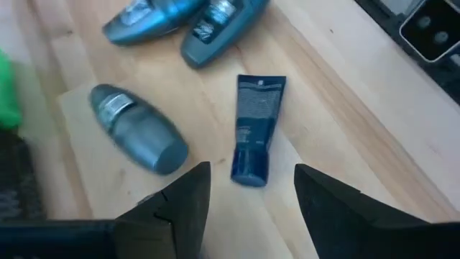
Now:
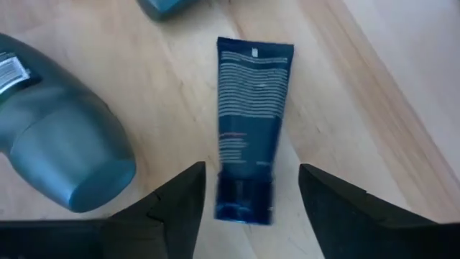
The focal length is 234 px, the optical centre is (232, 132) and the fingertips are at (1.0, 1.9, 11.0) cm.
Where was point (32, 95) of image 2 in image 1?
[131, 112]
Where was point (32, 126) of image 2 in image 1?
[132, 129]
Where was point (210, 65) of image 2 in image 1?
[230, 92]
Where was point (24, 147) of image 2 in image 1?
[131, 140]
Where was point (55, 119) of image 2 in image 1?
[144, 123]
